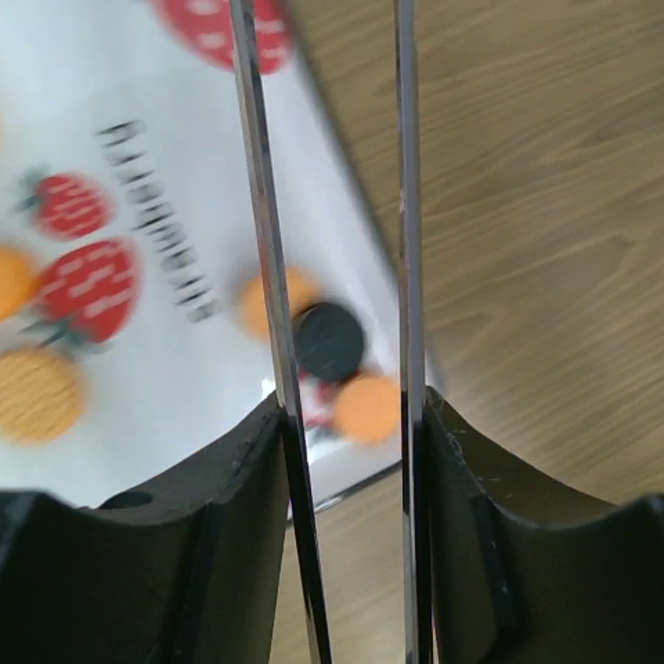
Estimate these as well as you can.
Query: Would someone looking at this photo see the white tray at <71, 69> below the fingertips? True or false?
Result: False
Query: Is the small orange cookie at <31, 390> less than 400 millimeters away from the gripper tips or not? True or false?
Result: True
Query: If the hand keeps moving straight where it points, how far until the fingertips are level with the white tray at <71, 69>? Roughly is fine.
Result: ~186 millimeters
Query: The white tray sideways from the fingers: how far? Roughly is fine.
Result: 139 millimeters left
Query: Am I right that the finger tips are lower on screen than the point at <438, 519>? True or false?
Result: False
